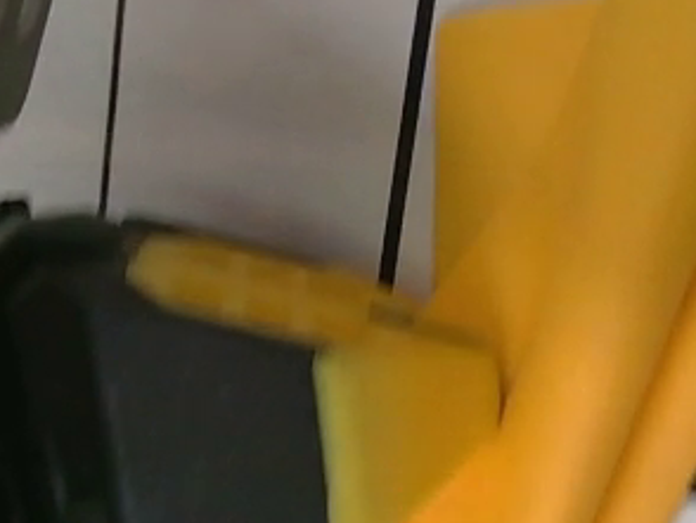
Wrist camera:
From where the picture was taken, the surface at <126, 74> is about 238 mm away.
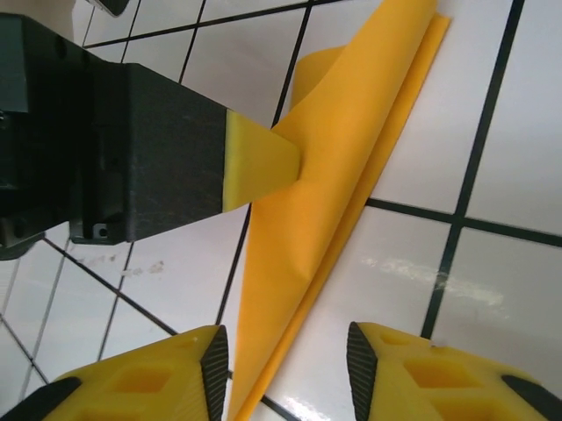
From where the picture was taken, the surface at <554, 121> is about 115 mm away.
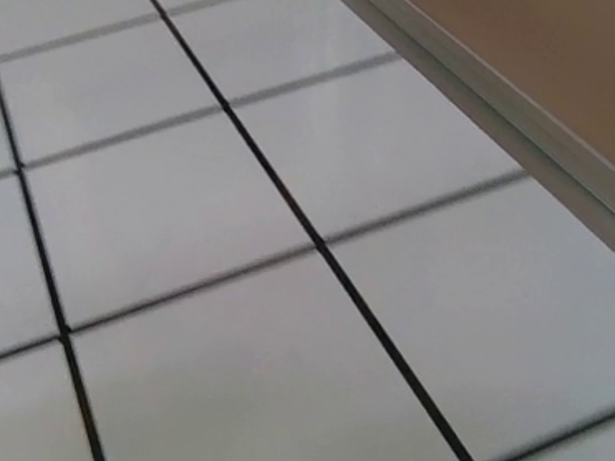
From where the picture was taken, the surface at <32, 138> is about 299 mm away.
